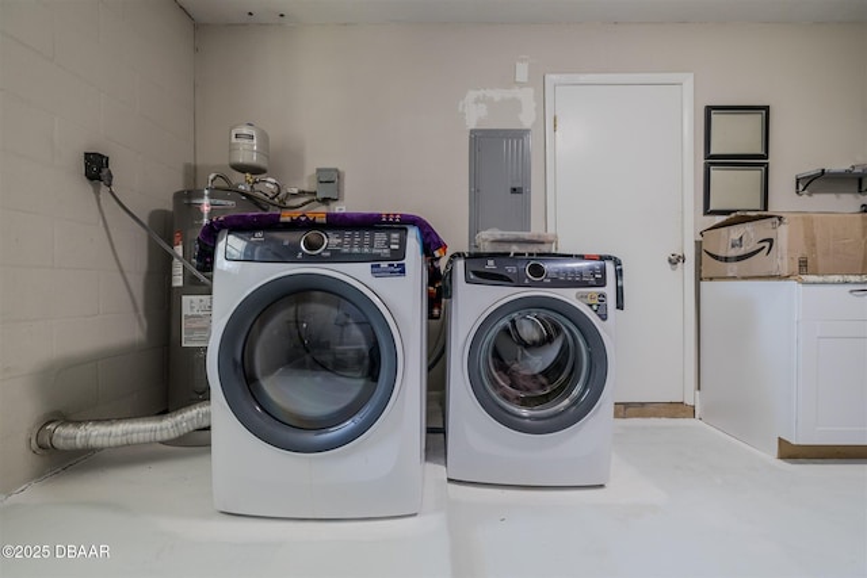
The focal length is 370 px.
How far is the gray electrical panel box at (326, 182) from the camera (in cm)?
223.2
